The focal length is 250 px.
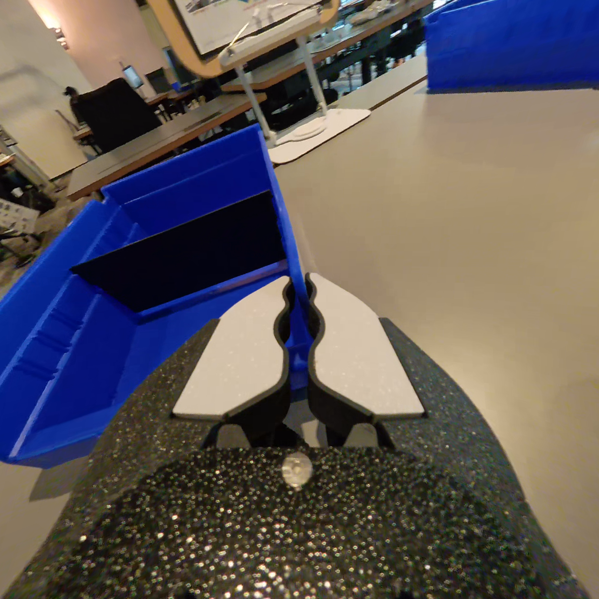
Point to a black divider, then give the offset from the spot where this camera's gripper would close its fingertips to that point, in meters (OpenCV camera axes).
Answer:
(181,249), offset (-0.110, -0.037, 0.091)

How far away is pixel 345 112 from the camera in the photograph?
21.24 inches

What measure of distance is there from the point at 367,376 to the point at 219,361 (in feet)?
0.149

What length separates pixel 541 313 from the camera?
167mm

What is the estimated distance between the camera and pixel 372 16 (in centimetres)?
182.2

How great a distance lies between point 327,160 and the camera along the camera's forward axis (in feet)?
1.384

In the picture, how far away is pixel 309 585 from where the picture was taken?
37 mm

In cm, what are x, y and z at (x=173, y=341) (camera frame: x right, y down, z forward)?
(-12.1, 4.0, 24.3)

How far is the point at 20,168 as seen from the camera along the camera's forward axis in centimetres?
444.3

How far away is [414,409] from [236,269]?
22.4cm

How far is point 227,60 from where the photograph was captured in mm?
423

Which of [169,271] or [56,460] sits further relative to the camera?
[169,271]

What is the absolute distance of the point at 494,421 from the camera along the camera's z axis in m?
0.138

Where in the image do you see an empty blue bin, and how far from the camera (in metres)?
(81, 340), 0.210 metres

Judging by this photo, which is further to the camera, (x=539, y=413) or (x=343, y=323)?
(x=539, y=413)

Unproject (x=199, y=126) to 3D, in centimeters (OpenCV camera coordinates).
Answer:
(-56.7, -98.0, 142.1)

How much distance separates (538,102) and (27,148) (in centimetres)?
776.8

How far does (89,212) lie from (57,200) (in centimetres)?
623.1

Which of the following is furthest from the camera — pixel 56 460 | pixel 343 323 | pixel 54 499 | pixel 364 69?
pixel 364 69
